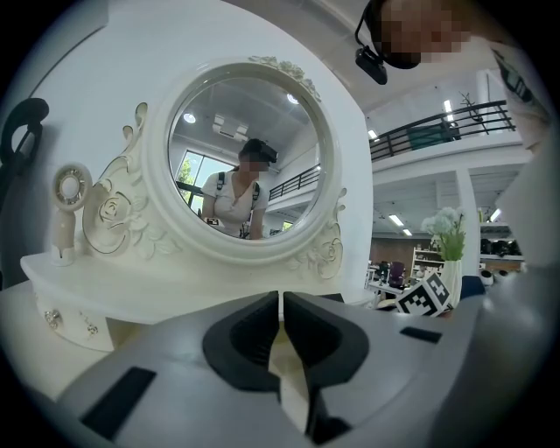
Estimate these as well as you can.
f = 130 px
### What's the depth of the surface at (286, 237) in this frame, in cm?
~30.0 cm

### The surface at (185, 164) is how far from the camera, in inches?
~9.2 in

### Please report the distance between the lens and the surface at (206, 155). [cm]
~26.3 cm

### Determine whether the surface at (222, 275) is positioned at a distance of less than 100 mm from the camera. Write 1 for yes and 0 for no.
0

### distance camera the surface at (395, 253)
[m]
~4.414 m

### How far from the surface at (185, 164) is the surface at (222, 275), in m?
~0.244 m

